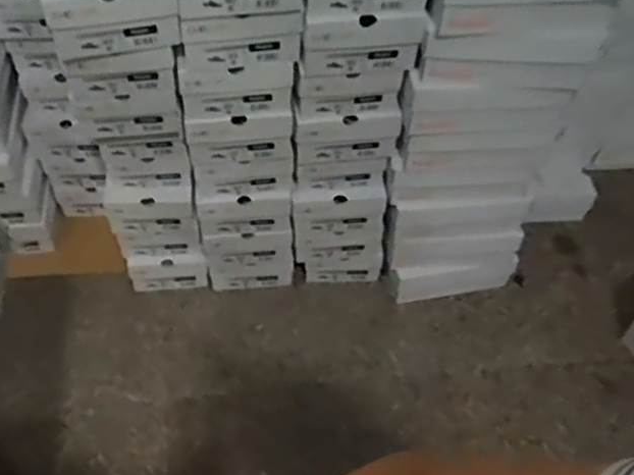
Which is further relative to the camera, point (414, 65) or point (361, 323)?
point (361, 323)

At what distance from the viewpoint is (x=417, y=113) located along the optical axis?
1.265m

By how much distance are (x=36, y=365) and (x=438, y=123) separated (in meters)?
0.967

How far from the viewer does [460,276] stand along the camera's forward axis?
1.610 m

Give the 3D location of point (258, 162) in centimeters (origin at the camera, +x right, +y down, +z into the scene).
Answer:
(-11.3, -14.3, 135.9)

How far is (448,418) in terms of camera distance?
1.490 metres

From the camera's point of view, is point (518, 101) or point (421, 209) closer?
point (518, 101)

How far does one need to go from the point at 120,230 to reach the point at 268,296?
0.367 m

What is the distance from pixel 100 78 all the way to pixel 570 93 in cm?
78.0

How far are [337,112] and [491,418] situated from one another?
70.7 centimetres

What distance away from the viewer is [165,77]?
3.861ft

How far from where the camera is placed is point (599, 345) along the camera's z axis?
1.654m

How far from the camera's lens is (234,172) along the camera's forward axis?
1.372 meters

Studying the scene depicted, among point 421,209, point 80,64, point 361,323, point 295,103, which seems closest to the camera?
point 80,64

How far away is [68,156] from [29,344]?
0.429 meters

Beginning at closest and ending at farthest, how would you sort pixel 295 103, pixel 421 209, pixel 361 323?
pixel 295 103 → pixel 421 209 → pixel 361 323

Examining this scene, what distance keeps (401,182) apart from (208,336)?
0.549m

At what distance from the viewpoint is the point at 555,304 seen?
1666 millimetres

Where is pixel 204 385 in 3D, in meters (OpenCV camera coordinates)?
(-0.242, 0.317, 1.515)

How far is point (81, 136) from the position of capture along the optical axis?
5.159 feet

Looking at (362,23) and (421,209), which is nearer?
(362,23)

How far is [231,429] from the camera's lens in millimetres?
1465

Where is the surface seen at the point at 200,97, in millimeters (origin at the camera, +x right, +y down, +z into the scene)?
(-200, -240, 1216)
